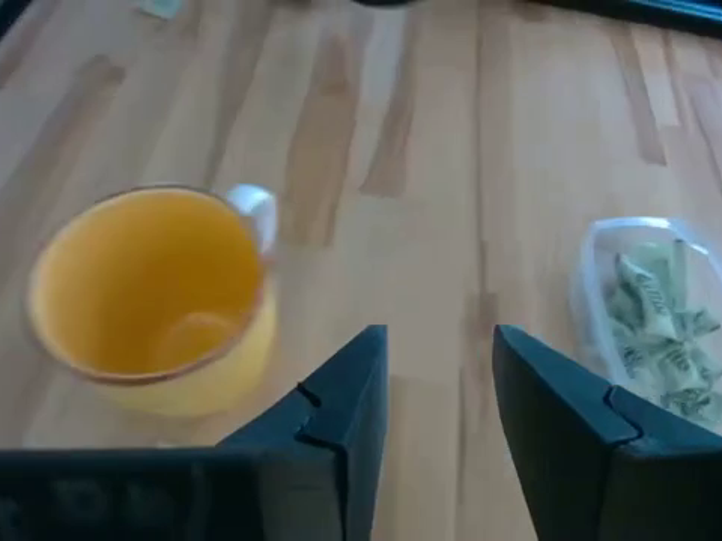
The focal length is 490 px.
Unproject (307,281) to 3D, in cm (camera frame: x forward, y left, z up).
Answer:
(31.3, 3.3, -0.7)

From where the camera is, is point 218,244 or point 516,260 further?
point 516,260

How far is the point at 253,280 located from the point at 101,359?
76 mm

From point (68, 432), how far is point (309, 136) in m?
0.24

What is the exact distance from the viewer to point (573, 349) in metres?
0.30

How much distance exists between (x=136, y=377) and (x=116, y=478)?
0.500ft

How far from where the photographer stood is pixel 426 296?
31.3cm

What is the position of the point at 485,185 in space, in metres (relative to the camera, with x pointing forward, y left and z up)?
(0.363, -0.094, 0.064)

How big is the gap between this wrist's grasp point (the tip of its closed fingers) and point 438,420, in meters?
0.18

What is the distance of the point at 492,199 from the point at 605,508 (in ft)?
1.03

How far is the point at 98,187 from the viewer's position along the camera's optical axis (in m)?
0.34

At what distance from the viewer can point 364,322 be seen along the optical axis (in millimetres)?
302

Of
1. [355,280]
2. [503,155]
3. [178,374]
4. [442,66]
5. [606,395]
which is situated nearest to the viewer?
[606,395]

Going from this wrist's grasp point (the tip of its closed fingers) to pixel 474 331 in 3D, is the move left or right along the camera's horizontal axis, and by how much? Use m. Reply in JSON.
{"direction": "right", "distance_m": 0.051}

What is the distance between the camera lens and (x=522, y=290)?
321 mm

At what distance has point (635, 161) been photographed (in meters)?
0.39

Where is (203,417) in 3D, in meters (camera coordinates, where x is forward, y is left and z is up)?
(0.269, 0.083, -0.078)

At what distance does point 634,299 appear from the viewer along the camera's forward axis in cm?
29.1

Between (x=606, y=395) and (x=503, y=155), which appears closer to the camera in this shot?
(x=606, y=395)

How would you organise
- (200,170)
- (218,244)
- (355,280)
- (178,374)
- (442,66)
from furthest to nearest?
(442,66), (200,170), (355,280), (218,244), (178,374)

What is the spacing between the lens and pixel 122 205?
0.21 m

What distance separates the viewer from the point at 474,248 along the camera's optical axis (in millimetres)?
334

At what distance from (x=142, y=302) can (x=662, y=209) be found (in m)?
0.37

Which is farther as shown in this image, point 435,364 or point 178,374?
point 435,364

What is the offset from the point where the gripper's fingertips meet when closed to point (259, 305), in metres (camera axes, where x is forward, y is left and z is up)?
(0.084, 0.059, 0.005)

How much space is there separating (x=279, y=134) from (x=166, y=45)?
131mm

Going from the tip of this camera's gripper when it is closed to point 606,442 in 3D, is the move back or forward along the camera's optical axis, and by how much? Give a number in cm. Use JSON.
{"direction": "back", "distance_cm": 4.9}
